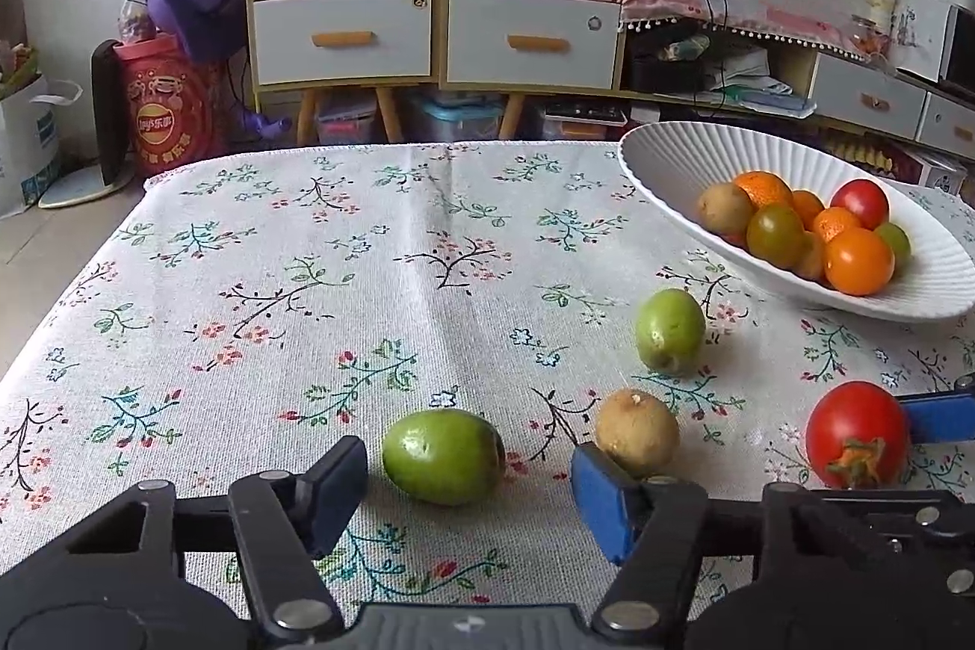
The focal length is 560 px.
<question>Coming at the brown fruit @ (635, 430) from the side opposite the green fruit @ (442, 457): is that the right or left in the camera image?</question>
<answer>right</answer>
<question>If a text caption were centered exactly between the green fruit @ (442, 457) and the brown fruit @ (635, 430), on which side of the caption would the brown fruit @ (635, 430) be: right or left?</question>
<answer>right</answer>
